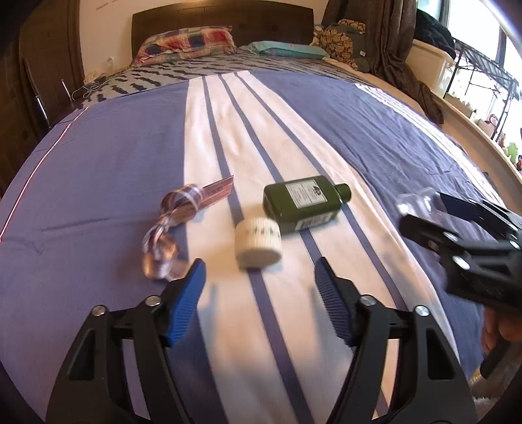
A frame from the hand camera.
Is the white tape roll at (258, 243) too wide to fit in the gripper, which opens to 2 inches? Answer yes or no.
Answer: no
The striped ribbon at (186, 210) stays where it is. Does the dark green bottle at (305, 202) need to be moved left or right to reach it?
Answer: left
Relative to the white tape roll at (258, 243), how far left/right, up/down and forward/back is the dark green bottle at (305, 202), using the camera's directions?
Answer: right by 1.5 inches, up by 1.1 inches, forward by 1.3 inches
